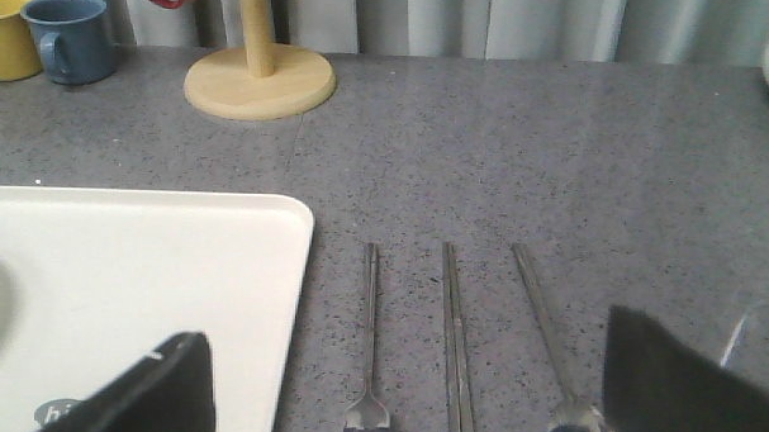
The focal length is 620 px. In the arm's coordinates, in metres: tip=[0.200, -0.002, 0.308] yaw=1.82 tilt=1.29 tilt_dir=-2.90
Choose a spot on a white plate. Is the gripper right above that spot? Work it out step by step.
White plate: pixel (108, 270)
Where the gripper would land: below the image
Error right in the image ≈ -0.202 m
Error up in the image ≈ 0.234 m
Image right, in the arm's axes = (cos(yaw), sin(yaw)) = (cos(1.82), sin(1.82)) = (-0.247, 0.969)
Image up, in the arm's axes = (-sin(yaw), cos(yaw)) = (-0.969, -0.247)
Move = error right × image right + error up × image up = -0.202 × (-0.247, 0.969) + 0.234 × (-0.969, -0.247) = (-0.177, -0.254) m
Target = tip + move = (0.200, -0.002) + (-0.177, -0.254) = (0.023, -0.256) m
Distance to move = √((-0.177)² + (-0.254)²) = 0.310 m
Lined up (within 0.02 m)? 0.310 ≥ 0.02, so no
